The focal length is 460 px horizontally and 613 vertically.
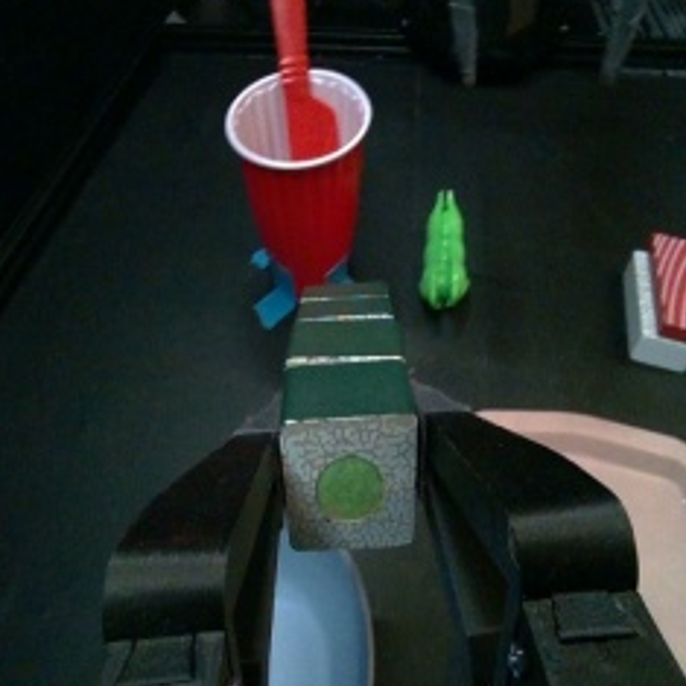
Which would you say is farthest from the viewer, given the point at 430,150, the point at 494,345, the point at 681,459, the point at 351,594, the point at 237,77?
the point at 237,77

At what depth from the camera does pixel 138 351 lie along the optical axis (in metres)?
0.363

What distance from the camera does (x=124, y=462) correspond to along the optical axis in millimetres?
315

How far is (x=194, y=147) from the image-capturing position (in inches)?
19.61

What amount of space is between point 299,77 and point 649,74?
451mm

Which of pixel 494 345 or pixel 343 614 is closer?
pixel 343 614

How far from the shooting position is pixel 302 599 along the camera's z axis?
10.06 inches

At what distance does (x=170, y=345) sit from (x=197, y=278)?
57mm

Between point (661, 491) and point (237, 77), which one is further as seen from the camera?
point (237, 77)

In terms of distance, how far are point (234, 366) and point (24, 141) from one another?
281mm

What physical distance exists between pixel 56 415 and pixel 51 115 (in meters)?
0.258

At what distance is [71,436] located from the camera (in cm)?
32.7

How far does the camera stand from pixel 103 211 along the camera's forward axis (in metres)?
0.451

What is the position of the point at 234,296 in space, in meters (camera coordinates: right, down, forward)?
(-0.092, -0.030, 0.387)

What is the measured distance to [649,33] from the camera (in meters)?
0.572

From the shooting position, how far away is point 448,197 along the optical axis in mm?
392

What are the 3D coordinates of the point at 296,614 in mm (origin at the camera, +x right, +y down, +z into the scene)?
(-26, 113, 255)
